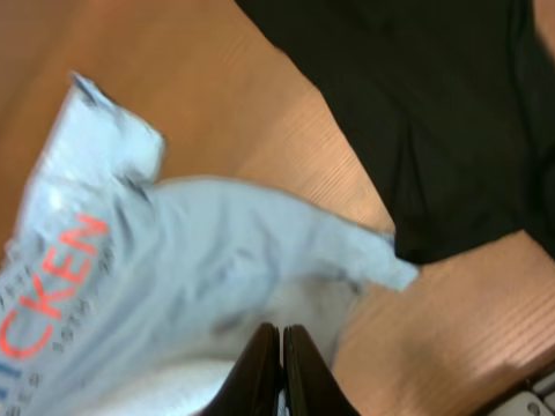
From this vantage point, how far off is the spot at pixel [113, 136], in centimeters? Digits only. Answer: 52.6
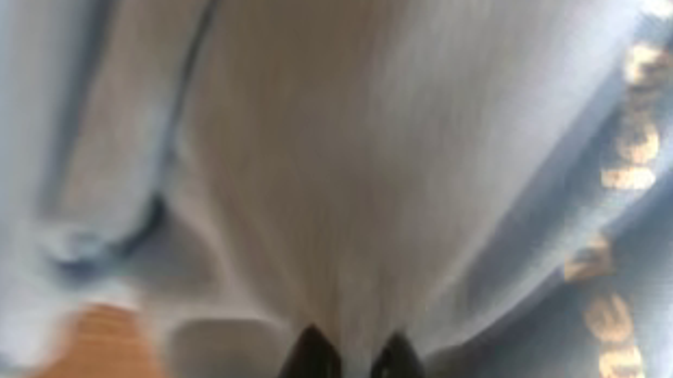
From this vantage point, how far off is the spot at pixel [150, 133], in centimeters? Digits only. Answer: 16.8
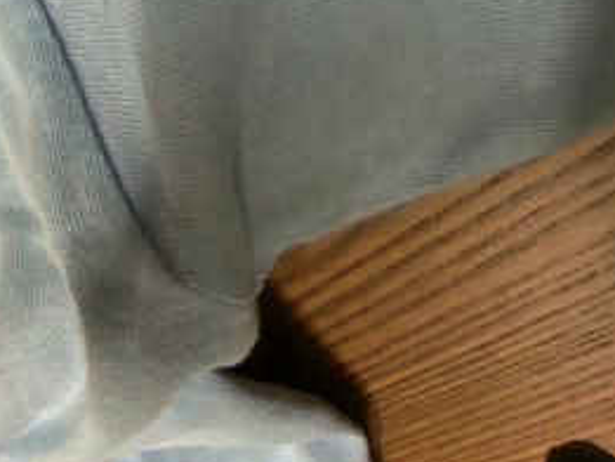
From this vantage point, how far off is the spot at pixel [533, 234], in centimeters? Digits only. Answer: 13.1
